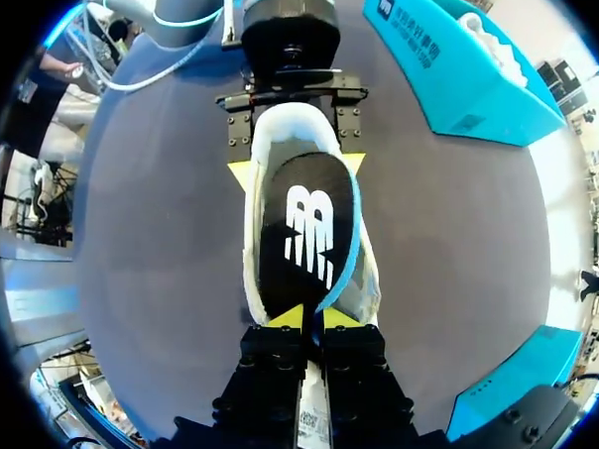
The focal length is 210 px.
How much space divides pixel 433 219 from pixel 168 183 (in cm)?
32.4

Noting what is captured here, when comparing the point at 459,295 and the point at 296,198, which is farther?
the point at 459,295

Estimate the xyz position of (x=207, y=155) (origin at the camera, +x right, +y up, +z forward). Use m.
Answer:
(-0.110, 0.082, 0.222)

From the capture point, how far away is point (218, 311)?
20.0 cm

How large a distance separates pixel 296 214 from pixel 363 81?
0.245 m

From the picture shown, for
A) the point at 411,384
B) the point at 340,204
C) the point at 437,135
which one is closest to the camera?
the point at 340,204

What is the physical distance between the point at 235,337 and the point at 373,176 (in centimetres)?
23.2

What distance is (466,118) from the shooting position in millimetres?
168

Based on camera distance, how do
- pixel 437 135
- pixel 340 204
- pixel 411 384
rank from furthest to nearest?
pixel 437 135 > pixel 411 384 > pixel 340 204

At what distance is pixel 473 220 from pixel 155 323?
438mm

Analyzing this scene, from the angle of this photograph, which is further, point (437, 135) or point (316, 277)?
point (437, 135)

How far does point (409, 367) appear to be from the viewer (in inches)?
7.29

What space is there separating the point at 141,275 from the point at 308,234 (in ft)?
0.783

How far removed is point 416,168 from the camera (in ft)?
0.706

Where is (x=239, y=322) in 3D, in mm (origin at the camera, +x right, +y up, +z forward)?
(-65, -103, 198)

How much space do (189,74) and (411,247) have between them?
41.4cm

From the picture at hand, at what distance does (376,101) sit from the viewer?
22.8cm

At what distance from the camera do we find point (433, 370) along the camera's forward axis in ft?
0.598

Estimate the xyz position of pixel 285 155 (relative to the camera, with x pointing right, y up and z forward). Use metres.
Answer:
(-0.009, 0.043, 0.124)

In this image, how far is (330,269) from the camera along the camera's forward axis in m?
0.104

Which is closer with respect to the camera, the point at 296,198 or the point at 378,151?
the point at 296,198

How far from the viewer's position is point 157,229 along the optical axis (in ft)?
0.699

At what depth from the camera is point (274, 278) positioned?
0.115 metres
